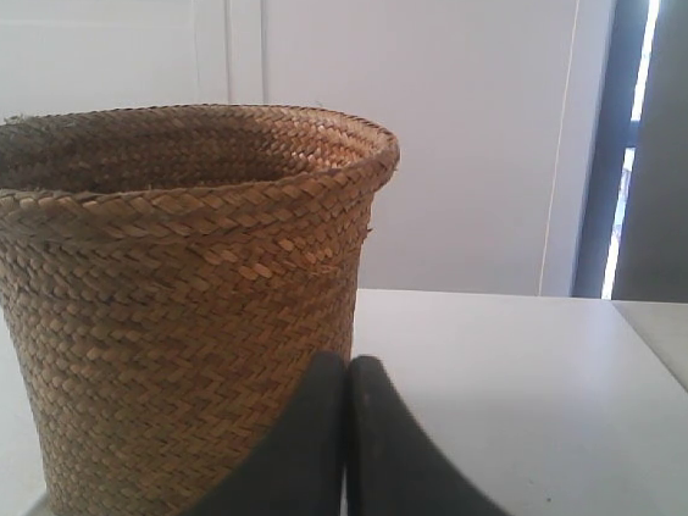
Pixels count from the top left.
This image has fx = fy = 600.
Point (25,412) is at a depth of 50.8 cm.
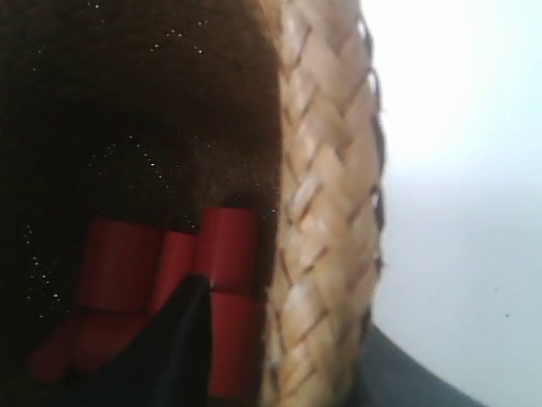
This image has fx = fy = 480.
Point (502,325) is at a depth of 35.5 cm.
